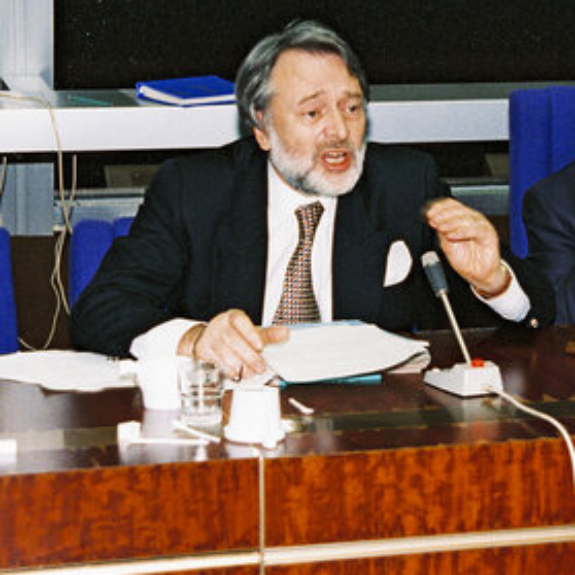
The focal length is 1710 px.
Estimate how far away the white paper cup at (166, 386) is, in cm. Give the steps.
Opposite edges: (163, 354), (163, 411)
Actual span ≈ 7.2 cm
Span in pixels = 411 − 354 = 57 px
Depth = focal length × actual span ÷ span in pixels = 1710 × 7.2 ÷ 57 = 216.0 cm
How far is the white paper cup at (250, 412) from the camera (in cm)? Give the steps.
Opposite edges: (253, 382), (253, 447)
Actual span ≈ 7.4 cm
Span in pixels = 447 − 382 = 65 px
Depth = focal length × actual span ÷ span in pixels = 1710 × 7.4 ÷ 65 = 194.7 cm
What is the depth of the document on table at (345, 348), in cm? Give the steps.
Opposite edges: (264, 357), (426, 344)
Actual span ≈ 22.5 cm
Span in pixels = √((426 − 264)² + (357 − 344)²) = 163 px
Depth = focal length × actual span ÷ span in pixels = 1710 × 22.5 ÷ 163 = 236.0 cm
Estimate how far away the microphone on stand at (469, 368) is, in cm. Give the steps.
Opposite edges: (422, 255), (495, 396)
Actual span ≈ 20.7 cm
Span in pixels = √((495 − 422)² + (396 − 255)²) = 159 px
Depth = focal length × actual span ÷ span in pixels = 1710 × 20.7 ÷ 159 = 222.6 cm
